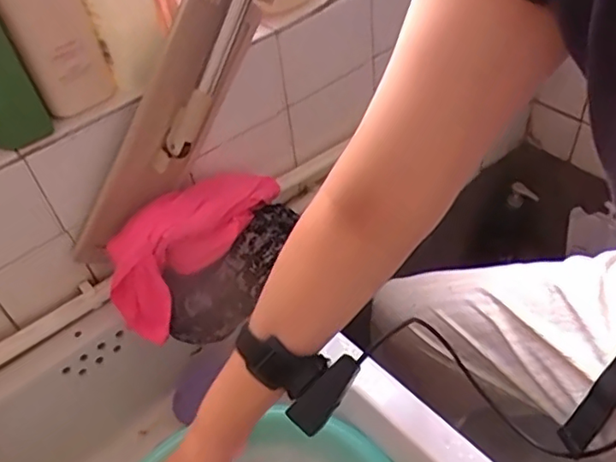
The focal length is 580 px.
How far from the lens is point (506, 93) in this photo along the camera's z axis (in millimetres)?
350

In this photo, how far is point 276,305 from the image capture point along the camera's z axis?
45.8 cm

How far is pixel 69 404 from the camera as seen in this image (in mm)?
655

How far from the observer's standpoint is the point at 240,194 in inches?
26.14

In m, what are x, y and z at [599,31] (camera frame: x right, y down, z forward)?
(0.133, -0.091, 0.267)

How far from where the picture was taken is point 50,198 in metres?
0.573

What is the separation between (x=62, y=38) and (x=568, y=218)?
1050 mm

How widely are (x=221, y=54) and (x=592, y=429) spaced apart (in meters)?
0.496

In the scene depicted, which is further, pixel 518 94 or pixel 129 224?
pixel 129 224

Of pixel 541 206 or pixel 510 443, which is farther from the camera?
pixel 541 206

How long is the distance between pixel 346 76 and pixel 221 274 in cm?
31.8

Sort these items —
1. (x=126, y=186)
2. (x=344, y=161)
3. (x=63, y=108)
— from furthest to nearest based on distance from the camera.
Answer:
(x=126, y=186), (x=63, y=108), (x=344, y=161)

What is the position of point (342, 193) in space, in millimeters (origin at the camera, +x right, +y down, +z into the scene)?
(25, -27, 420)

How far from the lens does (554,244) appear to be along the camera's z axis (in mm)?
1231

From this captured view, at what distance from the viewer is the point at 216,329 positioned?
65.5 centimetres

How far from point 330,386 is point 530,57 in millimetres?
288

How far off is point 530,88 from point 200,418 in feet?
1.171

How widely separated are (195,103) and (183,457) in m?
0.333

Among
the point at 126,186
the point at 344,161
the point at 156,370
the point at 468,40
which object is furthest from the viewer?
the point at 156,370

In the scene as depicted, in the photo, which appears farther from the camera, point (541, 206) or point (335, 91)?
point (541, 206)

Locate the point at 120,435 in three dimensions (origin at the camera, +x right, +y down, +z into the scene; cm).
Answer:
(-23.5, 25.7, 73.3)

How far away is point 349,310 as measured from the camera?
1.536 ft

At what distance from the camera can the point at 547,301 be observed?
0.608m
